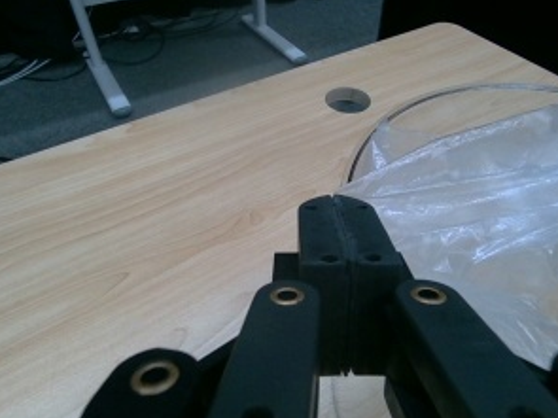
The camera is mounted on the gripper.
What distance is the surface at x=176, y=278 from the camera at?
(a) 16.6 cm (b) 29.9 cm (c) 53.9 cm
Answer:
b
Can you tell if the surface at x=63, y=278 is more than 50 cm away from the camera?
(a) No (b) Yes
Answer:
a
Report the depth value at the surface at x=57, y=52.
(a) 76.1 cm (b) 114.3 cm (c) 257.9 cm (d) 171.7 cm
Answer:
d
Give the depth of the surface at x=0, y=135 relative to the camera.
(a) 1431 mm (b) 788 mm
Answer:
a
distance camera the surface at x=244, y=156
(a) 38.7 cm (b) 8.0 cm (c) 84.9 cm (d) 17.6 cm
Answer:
a
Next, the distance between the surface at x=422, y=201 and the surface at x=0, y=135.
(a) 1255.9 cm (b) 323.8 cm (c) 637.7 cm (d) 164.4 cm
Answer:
d
